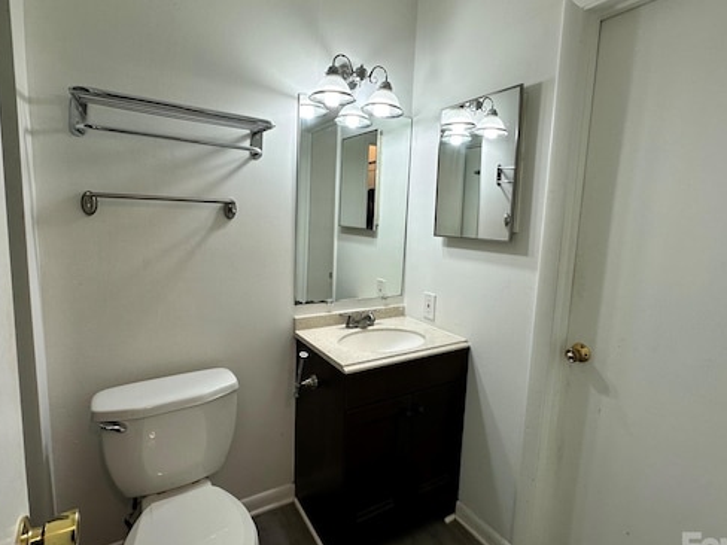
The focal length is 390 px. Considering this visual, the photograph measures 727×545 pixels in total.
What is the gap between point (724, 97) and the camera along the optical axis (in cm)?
107

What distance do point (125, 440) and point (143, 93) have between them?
1223 mm

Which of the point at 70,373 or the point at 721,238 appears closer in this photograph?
the point at 721,238

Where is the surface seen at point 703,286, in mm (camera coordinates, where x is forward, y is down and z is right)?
(1134, 38, 981)

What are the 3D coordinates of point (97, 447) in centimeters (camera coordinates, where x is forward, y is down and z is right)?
(147, 66, -101)

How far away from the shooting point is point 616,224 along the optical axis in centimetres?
133

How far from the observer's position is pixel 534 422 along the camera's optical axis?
152cm

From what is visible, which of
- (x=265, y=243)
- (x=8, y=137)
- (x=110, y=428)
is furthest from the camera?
(x=265, y=243)

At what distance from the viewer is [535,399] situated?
151 centimetres

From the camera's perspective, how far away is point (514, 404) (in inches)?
62.4

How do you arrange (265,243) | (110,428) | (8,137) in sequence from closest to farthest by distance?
(8,137) < (110,428) < (265,243)

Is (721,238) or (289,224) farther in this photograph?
(289,224)

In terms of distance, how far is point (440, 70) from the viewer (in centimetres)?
184

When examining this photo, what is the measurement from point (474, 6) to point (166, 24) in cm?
126

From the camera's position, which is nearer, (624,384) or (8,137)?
(8,137)

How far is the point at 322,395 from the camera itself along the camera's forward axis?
1.64 meters

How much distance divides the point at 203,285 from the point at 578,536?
68.5 inches

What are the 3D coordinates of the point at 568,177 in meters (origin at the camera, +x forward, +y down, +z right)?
(1.40, -0.34, 0.74)

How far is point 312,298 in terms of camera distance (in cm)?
188

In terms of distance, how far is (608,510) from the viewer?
1394 mm

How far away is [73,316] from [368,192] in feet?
4.39

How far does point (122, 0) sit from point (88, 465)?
66.8 inches

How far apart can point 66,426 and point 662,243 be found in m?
2.11
